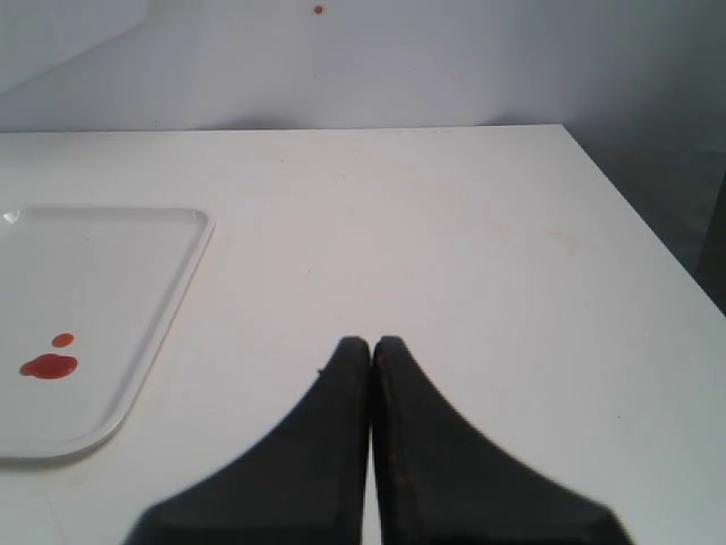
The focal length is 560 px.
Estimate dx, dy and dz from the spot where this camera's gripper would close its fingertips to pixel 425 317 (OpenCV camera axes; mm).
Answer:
(45, 15, 283)

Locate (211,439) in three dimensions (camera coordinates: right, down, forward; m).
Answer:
(-0.084, 0.107, 0.316)

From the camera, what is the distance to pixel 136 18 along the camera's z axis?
2.016ft

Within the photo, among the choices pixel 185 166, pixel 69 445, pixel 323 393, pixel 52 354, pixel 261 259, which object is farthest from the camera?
pixel 185 166

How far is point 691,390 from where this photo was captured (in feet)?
1.139

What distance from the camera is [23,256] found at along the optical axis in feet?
1.531

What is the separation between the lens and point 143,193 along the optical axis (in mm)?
562

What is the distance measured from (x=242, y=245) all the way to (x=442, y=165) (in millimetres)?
251

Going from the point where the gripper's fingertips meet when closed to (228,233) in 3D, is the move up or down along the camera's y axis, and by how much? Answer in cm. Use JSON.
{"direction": "up", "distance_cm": 4.8}

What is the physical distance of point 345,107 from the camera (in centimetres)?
69.8

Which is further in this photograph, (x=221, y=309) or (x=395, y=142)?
(x=395, y=142)

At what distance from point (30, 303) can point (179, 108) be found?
1.134 feet

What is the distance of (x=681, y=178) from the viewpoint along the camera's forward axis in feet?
2.428

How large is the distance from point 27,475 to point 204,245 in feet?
0.724

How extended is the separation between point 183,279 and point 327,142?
0.975 feet

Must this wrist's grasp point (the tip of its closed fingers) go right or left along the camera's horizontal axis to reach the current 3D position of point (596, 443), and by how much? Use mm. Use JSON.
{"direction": "right", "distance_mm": 129}

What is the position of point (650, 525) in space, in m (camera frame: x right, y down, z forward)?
(0.141, 0.134, 0.275)

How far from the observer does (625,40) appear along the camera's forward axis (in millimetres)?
649

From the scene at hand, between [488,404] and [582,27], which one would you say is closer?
[488,404]

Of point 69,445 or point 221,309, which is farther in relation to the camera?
point 221,309

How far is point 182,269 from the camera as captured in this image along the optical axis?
0.451 meters

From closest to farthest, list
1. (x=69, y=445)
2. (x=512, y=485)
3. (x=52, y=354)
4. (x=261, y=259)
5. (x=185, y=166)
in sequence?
(x=512, y=485) < (x=69, y=445) < (x=52, y=354) < (x=261, y=259) < (x=185, y=166)

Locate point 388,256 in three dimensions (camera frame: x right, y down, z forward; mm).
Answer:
(23, 5, 469)

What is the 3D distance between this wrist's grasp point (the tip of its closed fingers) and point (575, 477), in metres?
0.226

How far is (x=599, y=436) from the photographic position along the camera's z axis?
31.8cm

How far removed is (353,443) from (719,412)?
0.340 m

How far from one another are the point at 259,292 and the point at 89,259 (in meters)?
0.152
